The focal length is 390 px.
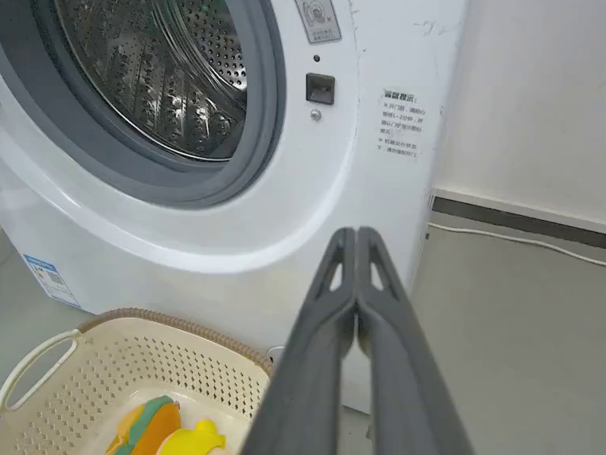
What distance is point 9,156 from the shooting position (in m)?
0.509

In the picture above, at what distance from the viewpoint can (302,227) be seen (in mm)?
387

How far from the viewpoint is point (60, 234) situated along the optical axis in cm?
56.8

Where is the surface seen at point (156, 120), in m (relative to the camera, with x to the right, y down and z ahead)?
(-0.196, -0.144, 0.541)

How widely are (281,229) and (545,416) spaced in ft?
1.656

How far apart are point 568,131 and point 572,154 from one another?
0.050 metres

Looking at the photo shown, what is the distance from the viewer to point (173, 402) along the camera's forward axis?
552mm

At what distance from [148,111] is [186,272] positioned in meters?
0.225

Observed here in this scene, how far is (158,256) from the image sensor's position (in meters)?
0.511

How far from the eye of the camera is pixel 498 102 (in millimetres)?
711

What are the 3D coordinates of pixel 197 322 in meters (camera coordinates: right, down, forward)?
(-0.145, 0.131, 0.564)

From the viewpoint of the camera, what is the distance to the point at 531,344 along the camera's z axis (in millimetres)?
645

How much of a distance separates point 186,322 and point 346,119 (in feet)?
1.221

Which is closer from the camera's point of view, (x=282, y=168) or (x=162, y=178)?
(x=282, y=168)

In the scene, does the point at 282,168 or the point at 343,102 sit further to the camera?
the point at 282,168

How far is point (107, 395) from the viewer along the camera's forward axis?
592 millimetres

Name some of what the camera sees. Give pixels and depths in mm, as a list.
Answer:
- basket [79, 379]: 549 mm
- plush laundry [158, 454]: 484 mm
